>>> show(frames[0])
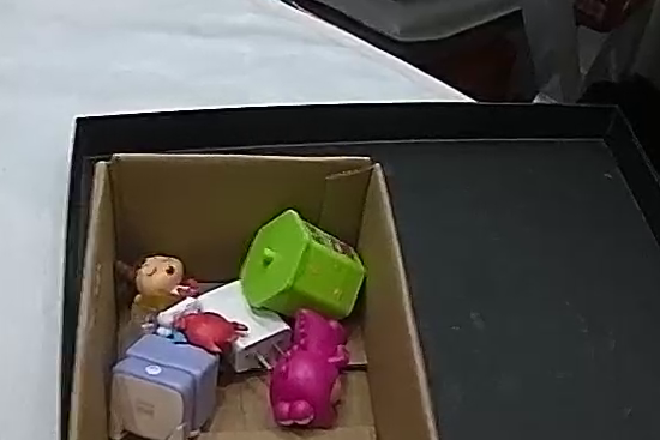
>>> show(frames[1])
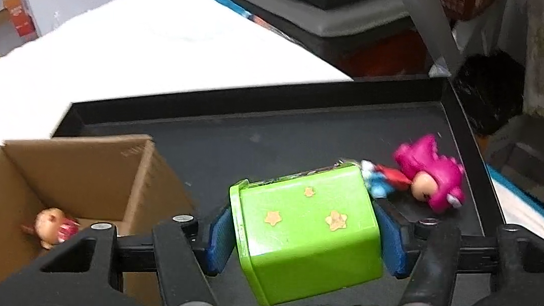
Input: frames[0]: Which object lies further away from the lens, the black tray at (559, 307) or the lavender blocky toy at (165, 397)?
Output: Comparing the black tray at (559, 307) with the lavender blocky toy at (165, 397), the object at greater depth is the black tray.
